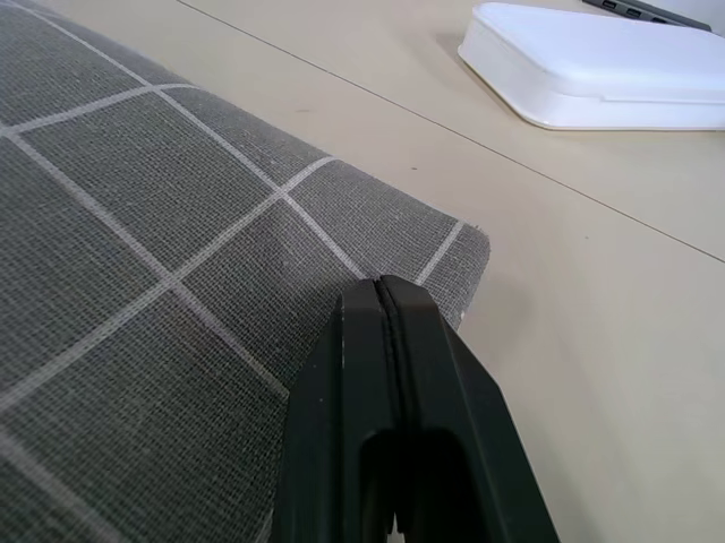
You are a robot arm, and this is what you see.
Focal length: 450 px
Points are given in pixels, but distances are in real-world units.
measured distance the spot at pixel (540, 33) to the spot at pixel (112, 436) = 24.5 centimeters
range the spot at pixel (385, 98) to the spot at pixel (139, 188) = 15.6 centimeters
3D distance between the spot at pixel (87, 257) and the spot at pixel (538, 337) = 11.3 centimeters
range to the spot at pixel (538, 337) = 12.7 centimeters
